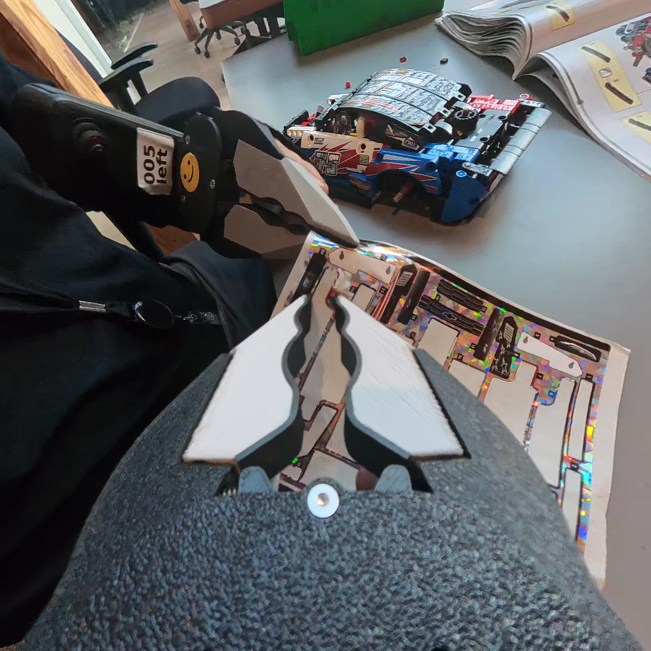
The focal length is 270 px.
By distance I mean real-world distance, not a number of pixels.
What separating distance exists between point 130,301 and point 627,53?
53.4cm

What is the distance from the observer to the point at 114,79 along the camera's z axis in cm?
92.4

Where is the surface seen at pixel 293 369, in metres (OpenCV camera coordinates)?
(-0.012, 0.016, 0.103)

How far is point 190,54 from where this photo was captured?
3451mm

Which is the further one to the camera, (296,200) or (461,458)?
(296,200)

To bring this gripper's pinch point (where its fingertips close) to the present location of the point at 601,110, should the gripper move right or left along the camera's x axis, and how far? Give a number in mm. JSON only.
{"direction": "right", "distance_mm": 267}

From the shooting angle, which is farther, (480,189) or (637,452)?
(480,189)

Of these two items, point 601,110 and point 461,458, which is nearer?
point 461,458

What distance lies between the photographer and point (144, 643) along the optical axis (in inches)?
1.44

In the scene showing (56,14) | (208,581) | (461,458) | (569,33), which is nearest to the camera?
(208,581)

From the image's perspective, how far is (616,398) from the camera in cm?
15.7

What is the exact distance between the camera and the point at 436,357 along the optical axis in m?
0.152

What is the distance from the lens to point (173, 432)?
0.068 metres

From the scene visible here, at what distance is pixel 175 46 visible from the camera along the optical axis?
376.9 centimetres

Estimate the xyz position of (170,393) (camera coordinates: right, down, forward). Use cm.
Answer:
(-13.8, 6.0, 24.4)

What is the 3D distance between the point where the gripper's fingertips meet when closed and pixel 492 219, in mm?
189

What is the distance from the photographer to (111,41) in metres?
4.312

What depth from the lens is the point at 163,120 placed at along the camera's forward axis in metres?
1.122

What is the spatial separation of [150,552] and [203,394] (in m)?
0.038

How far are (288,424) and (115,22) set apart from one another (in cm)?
797.1

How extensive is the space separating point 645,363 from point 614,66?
1.018 ft

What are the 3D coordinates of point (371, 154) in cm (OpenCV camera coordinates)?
(4.3, -15.8, 25.3)

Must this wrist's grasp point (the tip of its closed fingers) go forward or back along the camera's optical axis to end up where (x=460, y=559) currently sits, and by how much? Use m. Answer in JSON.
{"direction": "back", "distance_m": 0.108}

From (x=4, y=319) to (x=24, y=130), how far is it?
0.112m

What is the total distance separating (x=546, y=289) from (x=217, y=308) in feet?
1.114

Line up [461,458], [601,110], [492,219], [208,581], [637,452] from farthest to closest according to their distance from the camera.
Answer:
[601,110] > [492,219] > [637,452] > [461,458] > [208,581]

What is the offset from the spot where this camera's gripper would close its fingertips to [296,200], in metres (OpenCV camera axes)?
(-0.016, -0.056, -0.001)
